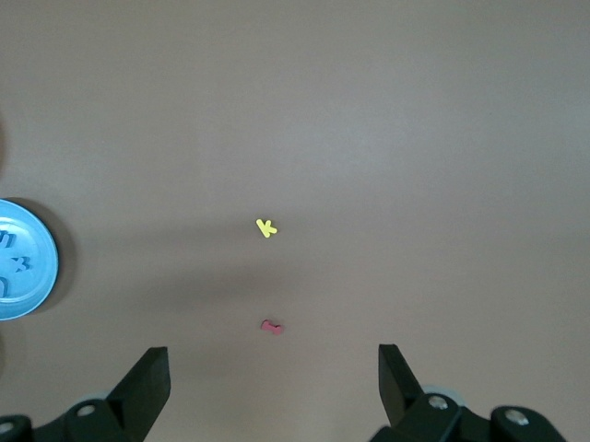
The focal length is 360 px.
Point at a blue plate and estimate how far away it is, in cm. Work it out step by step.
Pixel: (41, 295)
Edges: (29, 211), (29, 313)
Apparent size = 313 - 211 = 102 px
True size ≈ 16.6 cm
Distance from the camera = focal length * true size / apparent size = 360 * 16.6 / 102 = 58.6 cm
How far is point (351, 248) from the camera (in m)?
0.591
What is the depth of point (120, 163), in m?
0.569
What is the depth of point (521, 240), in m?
0.594
